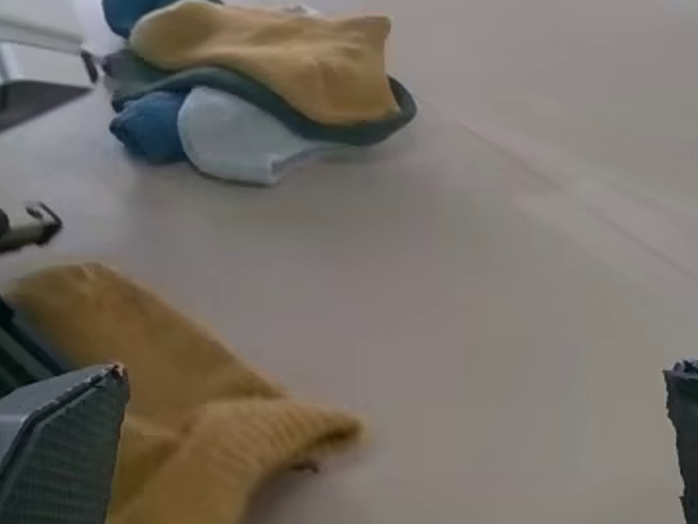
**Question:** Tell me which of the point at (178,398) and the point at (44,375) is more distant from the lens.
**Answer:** the point at (178,398)

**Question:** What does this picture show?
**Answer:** A robot gripper is over a pale surface with a mustard-yellow sock close by and a pile of yellow, white, blue and dark green socks farther away.

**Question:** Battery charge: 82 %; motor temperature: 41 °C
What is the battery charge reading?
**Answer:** The battery charge is 82 %.

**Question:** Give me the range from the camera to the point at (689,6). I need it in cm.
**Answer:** 73.2 centimetres

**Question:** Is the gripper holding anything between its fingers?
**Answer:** No, the gripper's fingers are apart with nothing held between them.

